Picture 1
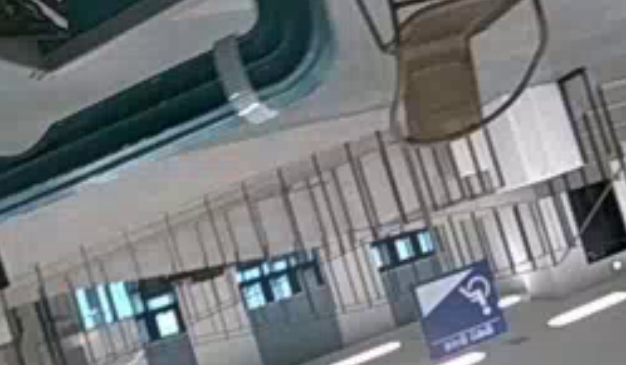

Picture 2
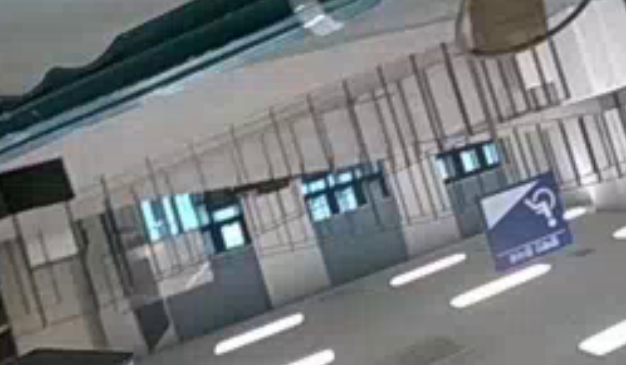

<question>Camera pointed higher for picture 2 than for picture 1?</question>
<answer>No.</answer>
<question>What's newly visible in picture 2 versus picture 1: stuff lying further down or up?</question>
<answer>Down.</answer>
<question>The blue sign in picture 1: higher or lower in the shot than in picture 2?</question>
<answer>Lower.</answer>
